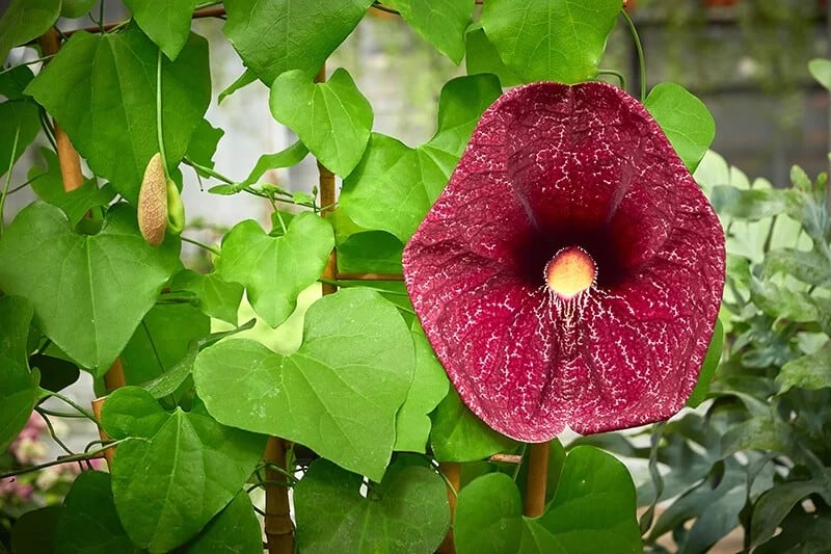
Query: Tell me how far into the scene the calico flower near (568, 266) sits, measured from the camera.
Result: Approximately 69 cm.
Query: distance camera the curved flower stem near (639, 53)
Result: Approximately 70 cm.
Query: Not the pixel distance, the real one: how far is the curved flower stem near (639, 53) from the vertical bamboo cane near (70, 185)?
Result: Approximately 29 cm.
Query: Guess how far the large green leaf near (320, 380) is from the lens.
Result: Approximately 66 cm.
Query: Distance from the large green leaf near (320, 380) to the calico flower near (568, 266)?
Result: Approximately 13 cm.
Query: Given 100 cm, is the vertical bamboo cane near (70, 185) nearer the camera than that?
Result: Yes.
Query: Could you tell me how far apart the spot at pixel (399, 375) and the spot at pixel (351, 161) really are?
Result: Approximately 10 cm.
